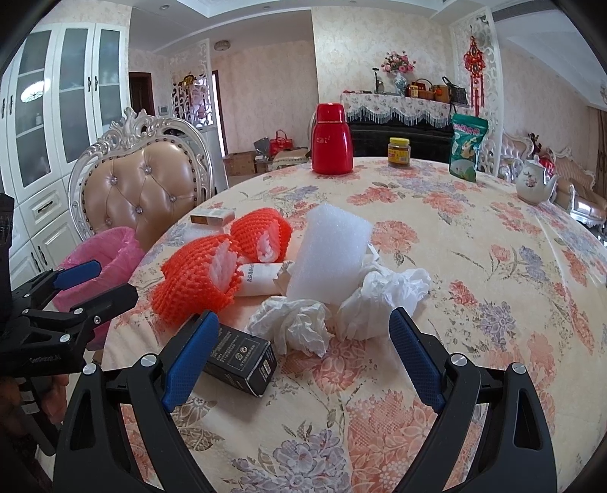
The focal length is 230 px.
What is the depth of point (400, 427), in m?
0.131
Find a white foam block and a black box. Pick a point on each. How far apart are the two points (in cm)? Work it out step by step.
White foam block: at (336, 238), depth ≈ 20.0 cm
Black box: at (243, 360), depth ≈ 15.8 cm
Gap across the image ≈ 11.8 cm
Depth gap = 20.0 − 15.8 = 4.2 cm
Total distance = √(gap across the image² + depth gap²) = √(11.8² + 4.2²) = 12.5 cm
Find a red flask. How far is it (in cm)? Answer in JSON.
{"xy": [332, 141], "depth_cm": 66.3}
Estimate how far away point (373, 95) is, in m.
1.980
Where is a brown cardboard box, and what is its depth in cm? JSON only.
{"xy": [239, 163], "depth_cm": 388.5}
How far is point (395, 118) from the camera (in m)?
2.069
